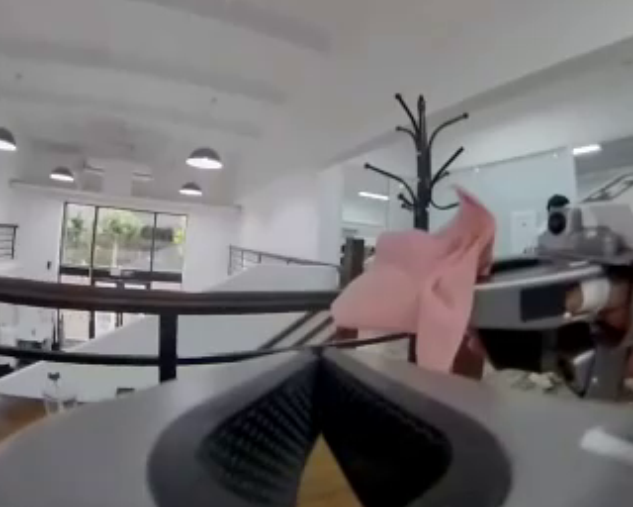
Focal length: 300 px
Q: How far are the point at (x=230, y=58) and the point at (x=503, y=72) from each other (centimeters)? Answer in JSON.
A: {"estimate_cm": 343}
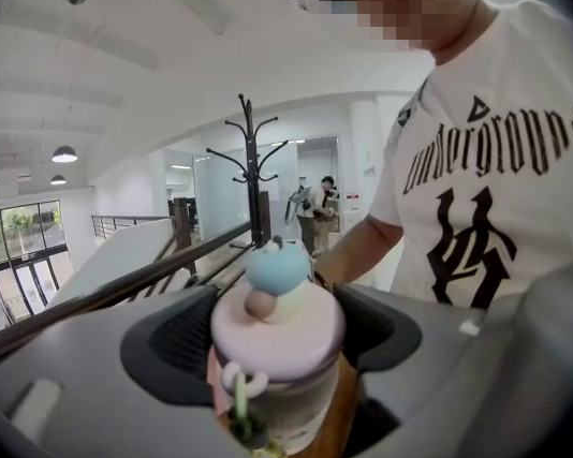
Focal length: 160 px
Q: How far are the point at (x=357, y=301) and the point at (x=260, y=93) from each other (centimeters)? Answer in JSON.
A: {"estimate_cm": 189}
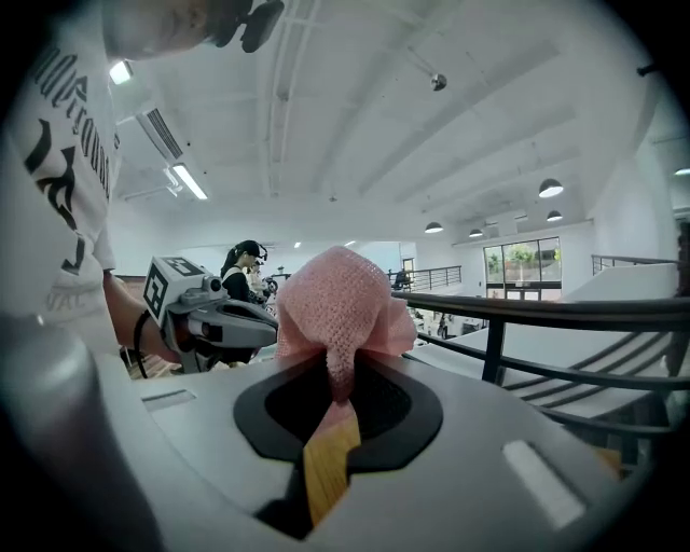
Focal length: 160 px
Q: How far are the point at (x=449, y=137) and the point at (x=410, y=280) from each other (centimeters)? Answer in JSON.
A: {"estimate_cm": 467}
